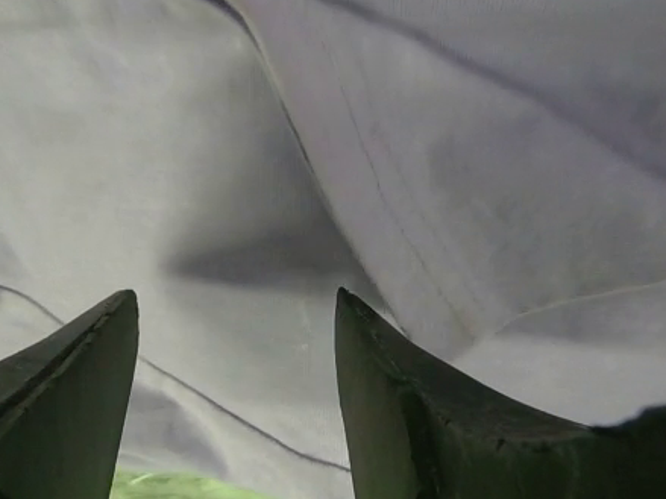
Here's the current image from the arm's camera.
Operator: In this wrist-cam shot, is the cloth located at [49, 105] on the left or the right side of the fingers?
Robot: left
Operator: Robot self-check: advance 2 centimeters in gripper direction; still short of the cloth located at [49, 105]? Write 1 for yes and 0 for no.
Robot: 1
